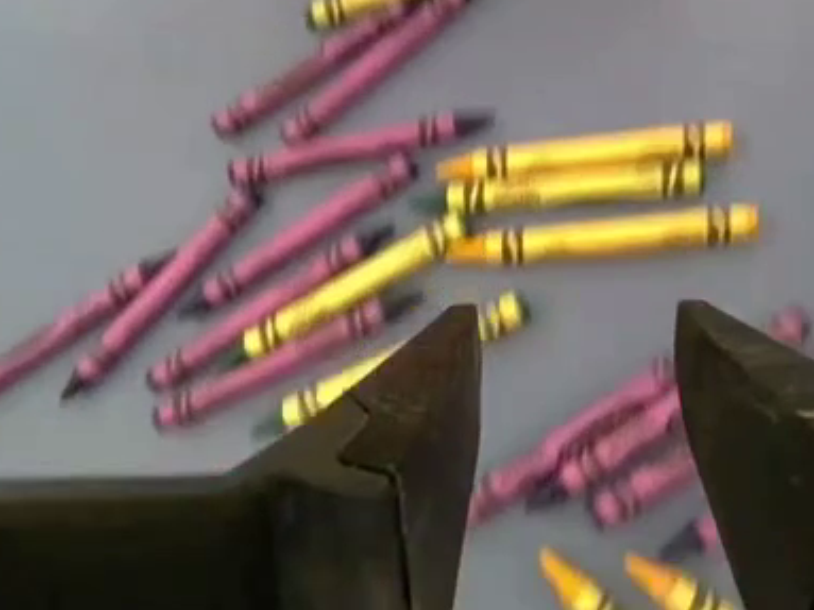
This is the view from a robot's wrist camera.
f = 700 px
- If the yellow crayon at (685, 141) and the pink crayon at (194, 258) swapped places, which one would move rightward in the picture, the yellow crayon at (685, 141) or the pink crayon at (194, 258)?
A: the pink crayon B: the yellow crayon
- A
- To lose sight of the yellow crayon at (685, 141) as quickly as possible by panning, which way should the camera go, left or right?
A: left B: right
- A
